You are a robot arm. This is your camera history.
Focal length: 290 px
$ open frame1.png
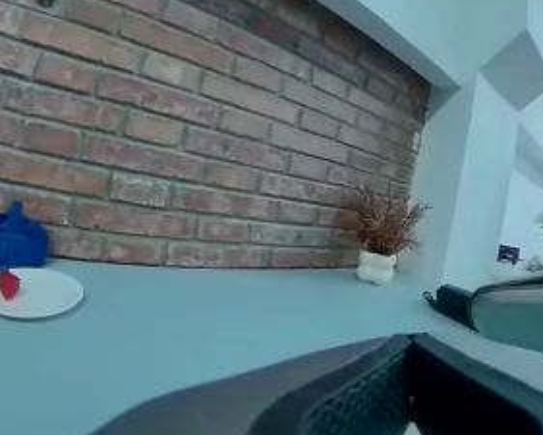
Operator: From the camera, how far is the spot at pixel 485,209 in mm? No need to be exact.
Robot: 830 millimetres.
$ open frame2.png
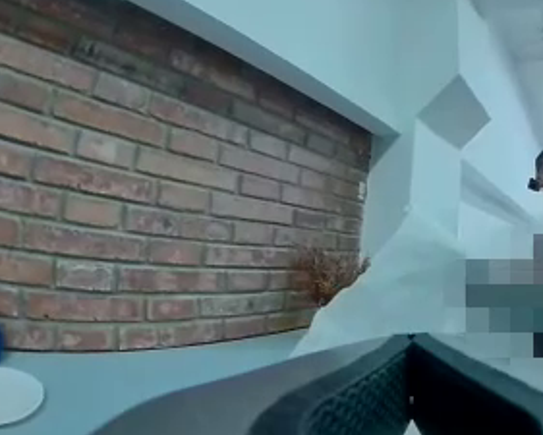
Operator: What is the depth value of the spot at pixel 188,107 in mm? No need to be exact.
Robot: 673 millimetres.
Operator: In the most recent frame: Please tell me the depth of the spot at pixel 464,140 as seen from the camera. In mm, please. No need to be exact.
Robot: 1007 millimetres.
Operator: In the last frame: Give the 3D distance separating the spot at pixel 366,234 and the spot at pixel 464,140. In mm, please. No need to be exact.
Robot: 612 millimetres.
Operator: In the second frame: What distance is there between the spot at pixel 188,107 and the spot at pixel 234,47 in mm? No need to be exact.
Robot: 167 millimetres.
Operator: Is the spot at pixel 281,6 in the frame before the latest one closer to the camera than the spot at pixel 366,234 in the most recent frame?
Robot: Yep.
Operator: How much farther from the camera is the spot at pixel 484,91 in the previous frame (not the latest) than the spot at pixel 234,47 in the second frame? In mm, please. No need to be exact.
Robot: 96 millimetres.
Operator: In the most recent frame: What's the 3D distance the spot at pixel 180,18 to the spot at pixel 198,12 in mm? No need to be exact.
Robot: 51 millimetres.
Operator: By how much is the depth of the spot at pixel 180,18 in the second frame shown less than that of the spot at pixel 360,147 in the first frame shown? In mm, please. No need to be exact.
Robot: 233 millimetres.
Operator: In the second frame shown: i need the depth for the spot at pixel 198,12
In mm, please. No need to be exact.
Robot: 538 millimetres.
